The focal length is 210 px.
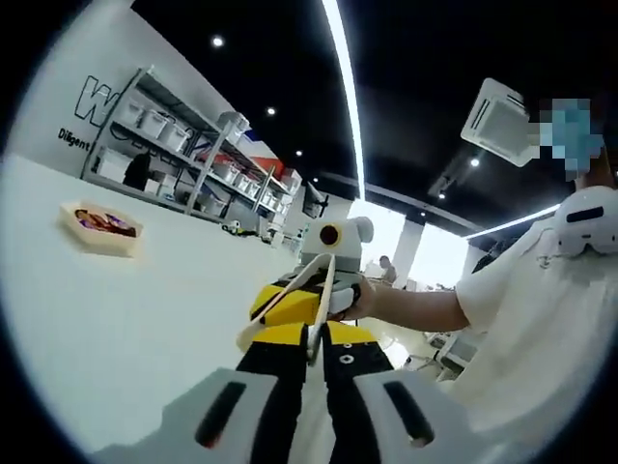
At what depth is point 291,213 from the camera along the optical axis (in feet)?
18.768

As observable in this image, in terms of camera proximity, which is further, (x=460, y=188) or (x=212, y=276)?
(x=460, y=188)

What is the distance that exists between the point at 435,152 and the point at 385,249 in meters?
3.318

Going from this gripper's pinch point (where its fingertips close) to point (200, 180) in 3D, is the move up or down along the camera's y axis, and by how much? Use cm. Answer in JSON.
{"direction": "up", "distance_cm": 69.2}

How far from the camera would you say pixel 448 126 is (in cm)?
213.9

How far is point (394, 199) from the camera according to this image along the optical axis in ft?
18.227

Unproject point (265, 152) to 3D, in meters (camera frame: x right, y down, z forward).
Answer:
(-1.068, -1.803, 4.236)

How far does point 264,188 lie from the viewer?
12.304ft

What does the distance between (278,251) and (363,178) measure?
407.6 centimetres

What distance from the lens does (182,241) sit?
55.6 cm

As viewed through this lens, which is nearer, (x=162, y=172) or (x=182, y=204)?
(x=162, y=172)

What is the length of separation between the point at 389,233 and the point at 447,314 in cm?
573.3

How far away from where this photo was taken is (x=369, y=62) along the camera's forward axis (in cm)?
169.0

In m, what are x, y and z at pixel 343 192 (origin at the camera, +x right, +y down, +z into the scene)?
(0.914, -1.196, 5.987)

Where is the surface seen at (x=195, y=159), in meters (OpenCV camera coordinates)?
(-1.673, -1.039, 2.432)

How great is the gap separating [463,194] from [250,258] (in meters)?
4.692

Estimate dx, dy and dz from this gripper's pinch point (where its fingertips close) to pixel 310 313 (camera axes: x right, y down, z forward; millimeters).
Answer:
(1, 14, 30)

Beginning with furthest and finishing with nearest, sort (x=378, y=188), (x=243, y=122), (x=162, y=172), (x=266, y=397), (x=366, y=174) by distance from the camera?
1. (x=378, y=188)
2. (x=366, y=174)
3. (x=243, y=122)
4. (x=162, y=172)
5. (x=266, y=397)

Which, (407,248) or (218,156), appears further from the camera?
(407,248)

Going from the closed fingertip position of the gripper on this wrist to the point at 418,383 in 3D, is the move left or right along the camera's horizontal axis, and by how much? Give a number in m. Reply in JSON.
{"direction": "right", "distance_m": 0.040}

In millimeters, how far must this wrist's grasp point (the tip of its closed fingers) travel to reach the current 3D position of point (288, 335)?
30

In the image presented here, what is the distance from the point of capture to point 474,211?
3957mm

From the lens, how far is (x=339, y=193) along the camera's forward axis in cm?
603.5

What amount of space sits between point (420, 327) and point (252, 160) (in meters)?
3.429

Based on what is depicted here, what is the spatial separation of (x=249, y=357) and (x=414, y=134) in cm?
351.7

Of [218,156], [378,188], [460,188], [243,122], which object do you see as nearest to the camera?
[243,122]

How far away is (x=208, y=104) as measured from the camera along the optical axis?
2351 mm
